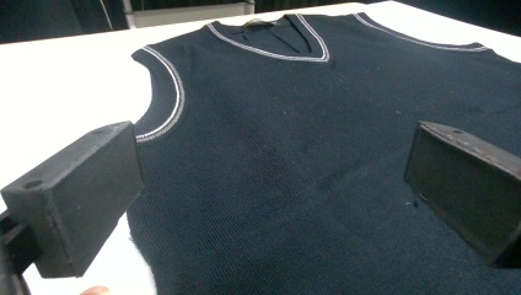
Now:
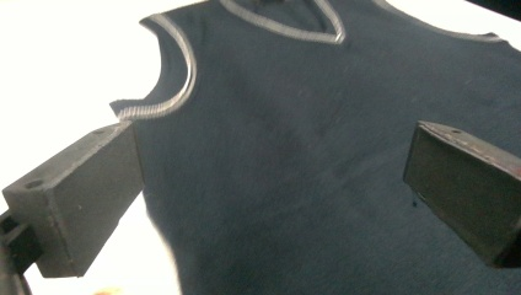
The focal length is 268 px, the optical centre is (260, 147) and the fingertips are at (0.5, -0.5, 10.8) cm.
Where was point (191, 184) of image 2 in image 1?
[174, 206]
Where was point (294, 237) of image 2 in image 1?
[276, 253]
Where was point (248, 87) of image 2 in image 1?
[235, 110]
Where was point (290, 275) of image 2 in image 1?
[271, 293]
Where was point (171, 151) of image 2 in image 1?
[156, 175]
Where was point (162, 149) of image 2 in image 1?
[148, 173]
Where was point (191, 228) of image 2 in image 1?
[172, 249]
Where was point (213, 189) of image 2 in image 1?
[196, 210]
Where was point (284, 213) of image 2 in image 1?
[267, 229]
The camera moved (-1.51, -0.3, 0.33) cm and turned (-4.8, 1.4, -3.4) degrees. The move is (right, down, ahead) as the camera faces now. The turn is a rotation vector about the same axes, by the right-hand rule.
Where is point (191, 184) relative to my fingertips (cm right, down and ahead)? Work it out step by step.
Same point in image 1: (174, 206)
Lens distortion: small
Corrected for the turn = (174, 206) rotated by (4.8, -1.4, 3.4) degrees = (165, 178)
Shift in x = 165 − 191 = -26 px
Pixels from centre = 165 − 260 = -95 px
Depth = (focal length × move right − pixels from centre × move ahead) / shift = (268 × (-1.51) − (-95) × 0.33) / (-26) = (-404.68 − (-31.35)) / (-26) = -373.33 / (-26) = 14.4 cm
Right of the camera = (x − centre x) × depth / focal length = (191 − 260) × 14.4 / 268 = -3.7 cm
Down from the camera = (y − centre y) × depth / focal length = (184 − 147) × 14.4 / 268 = 2.0 cm
From the fingertips = (right, down, depth) − fingertips = (-3.7, 2.0, 14.4) − (0.5, -0.5, 10.8) = (-4.2, 2.5, 3.6) cm
Between the fingers? no
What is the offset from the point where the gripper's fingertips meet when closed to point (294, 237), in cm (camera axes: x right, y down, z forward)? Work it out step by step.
Same point in image 1: (276, 253)
Lens distortion: small
Corrected for the turn = (276, 253) rotated by (4.8, -1.4, 3.4) degrees = (264, 228)
Shift in x = 264 − 294 = -30 px
Pixels from centre = 264 − 260 = 4 px
Depth = (focal length × move right − pixels from centre × move ahead) / shift = (268 × (-1.51) − 4 × 0.33) / (-30) = (-404.68 − 1.32) / (-30) = -406 / (-30) = 13.5 cm
Right of the camera = (x − centre x) × depth / focal length = (294 − 260) × 13.5 / 268 = 1.7 cm
Down from the camera = (y − centre y) × depth / focal length = (237 − 147) × 13.5 / 268 = 4.5 cm
From the fingertips = (right, down, depth) − fingertips = (1.7, 4.5, 13.5) − (0.5, -0.5, 10.8) = (1.2, 5.0, 2.7) cm
Between the fingers? no
